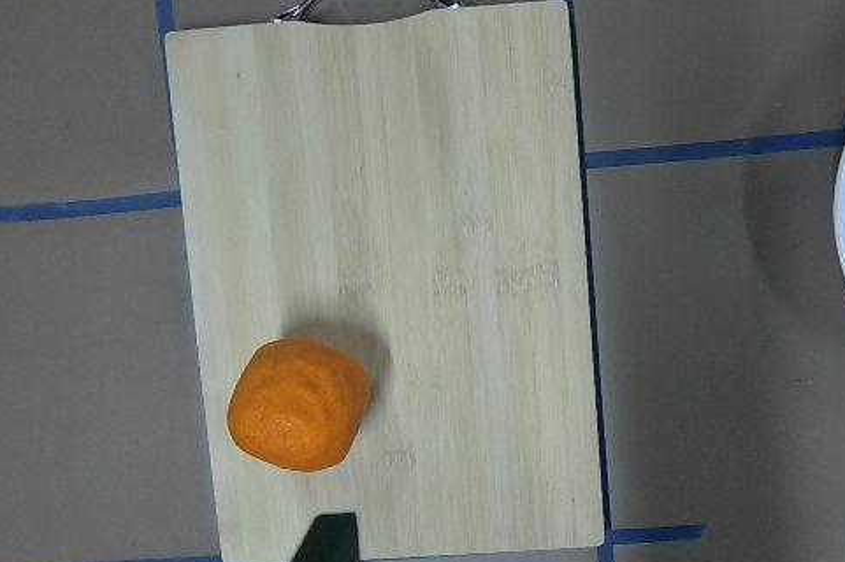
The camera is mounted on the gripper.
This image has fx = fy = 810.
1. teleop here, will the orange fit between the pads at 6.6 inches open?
yes
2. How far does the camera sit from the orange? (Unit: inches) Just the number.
17.0
